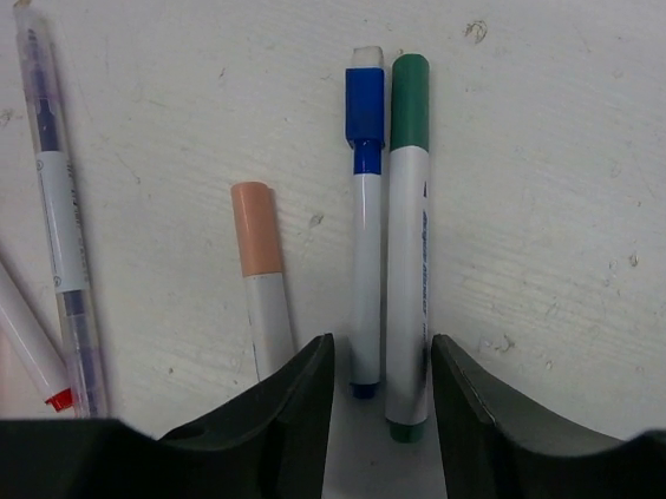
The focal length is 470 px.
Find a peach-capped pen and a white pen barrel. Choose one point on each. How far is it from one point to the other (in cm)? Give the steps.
Peach-capped pen: pixel (254, 221), depth ≈ 14.9 cm
White pen barrel: pixel (367, 184), depth ≈ 14.9 cm
Gap across the image ≈ 3.8 cm
Depth gap = 14.9 - 14.9 = 0.0 cm
Total distance = sqrt(gap across the image^2 + depth gap^2) = sqrt(3.8^2 + 0.0^2) = 3.8 cm
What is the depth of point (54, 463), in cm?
3.3
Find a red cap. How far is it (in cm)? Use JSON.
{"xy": [63, 400], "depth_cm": 15.4}
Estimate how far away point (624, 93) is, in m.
0.152
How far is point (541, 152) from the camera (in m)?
0.153
